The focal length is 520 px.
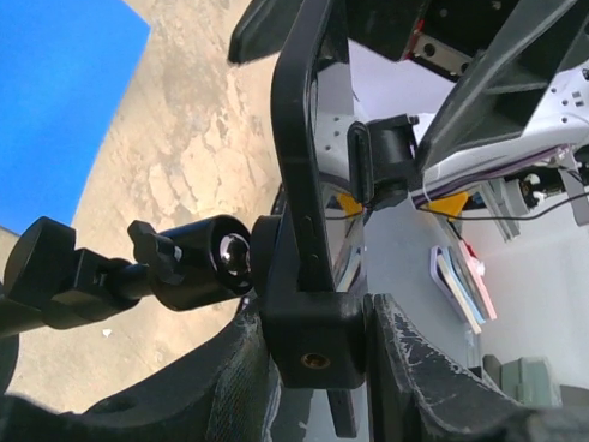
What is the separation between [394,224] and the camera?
80.0 cm

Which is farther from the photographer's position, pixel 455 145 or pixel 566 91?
pixel 566 91

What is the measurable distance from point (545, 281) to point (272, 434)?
9.492 ft

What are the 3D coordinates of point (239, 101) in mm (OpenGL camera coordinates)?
(-59, 131, -578)

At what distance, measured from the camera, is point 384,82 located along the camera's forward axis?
2.704 ft

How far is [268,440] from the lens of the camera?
431mm

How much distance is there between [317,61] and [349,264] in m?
0.052

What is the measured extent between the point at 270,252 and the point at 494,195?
1390 millimetres

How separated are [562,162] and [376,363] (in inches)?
33.04

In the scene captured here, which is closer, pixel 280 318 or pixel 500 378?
pixel 280 318

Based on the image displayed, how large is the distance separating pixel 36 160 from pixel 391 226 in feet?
1.781

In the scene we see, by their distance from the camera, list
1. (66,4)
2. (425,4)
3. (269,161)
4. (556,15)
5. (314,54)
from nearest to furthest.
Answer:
(314,54) < (556,15) < (425,4) < (66,4) < (269,161)

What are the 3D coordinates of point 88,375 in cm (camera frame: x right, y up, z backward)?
(-12.7, -9.6, -33.7)

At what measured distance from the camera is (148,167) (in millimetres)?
435

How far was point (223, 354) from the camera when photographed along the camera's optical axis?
0.102m

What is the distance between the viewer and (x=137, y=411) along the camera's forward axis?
0.074 meters

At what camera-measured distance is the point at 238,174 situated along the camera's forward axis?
53.1 centimetres

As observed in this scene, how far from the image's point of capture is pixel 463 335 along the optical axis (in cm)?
90.3

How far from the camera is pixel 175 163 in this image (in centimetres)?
46.3

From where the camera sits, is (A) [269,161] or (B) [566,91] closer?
(B) [566,91]

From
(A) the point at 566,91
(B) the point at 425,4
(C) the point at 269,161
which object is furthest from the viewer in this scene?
(C) the point at 269,161

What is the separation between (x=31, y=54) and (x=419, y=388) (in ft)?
1.249

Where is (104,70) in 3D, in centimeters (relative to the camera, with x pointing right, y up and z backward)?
(-14.8, 11.9, -42.4)
